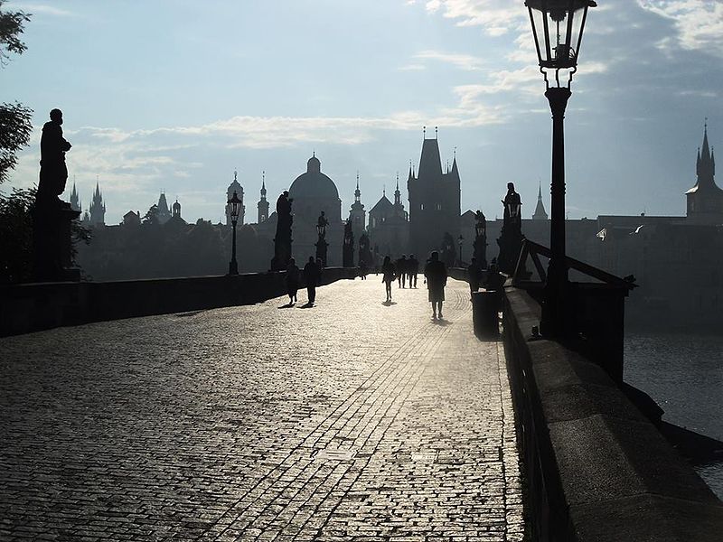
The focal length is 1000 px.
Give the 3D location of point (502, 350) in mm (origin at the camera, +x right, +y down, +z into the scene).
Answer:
(2245, 1263, 16016)

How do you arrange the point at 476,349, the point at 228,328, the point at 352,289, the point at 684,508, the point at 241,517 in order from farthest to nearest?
the point at 352,289, the point at 228,328, the point at 476,349, the point at 241,517, the point at 684,508

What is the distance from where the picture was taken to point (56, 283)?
19578mm

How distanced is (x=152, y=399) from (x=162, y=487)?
383 centimetres

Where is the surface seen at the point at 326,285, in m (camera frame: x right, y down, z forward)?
(-1.76, 0.75, 50.75)

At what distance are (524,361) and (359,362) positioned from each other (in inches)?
253

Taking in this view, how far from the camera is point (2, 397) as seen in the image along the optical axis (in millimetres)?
9969

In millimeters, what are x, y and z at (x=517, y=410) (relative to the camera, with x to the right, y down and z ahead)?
(1381, 1237, 8883)

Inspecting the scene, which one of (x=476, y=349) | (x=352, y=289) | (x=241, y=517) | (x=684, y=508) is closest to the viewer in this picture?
(x=684, y=508)

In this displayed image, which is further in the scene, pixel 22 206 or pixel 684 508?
pixel 22 206

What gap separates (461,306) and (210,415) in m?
21.1

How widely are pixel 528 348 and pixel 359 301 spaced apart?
25.7 meters

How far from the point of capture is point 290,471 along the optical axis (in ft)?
22.5

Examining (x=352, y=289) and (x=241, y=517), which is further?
(x=352, y=289)

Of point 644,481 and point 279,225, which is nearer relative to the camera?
point 644,481

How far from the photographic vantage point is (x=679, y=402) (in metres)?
48.6

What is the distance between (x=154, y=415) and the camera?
911 cm

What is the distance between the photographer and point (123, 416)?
354 inches

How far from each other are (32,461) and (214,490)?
5.13 feet

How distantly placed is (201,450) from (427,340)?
1053cm

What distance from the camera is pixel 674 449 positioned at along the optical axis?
11.7 feet

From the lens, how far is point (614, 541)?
7.61 ft

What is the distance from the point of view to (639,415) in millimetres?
4148
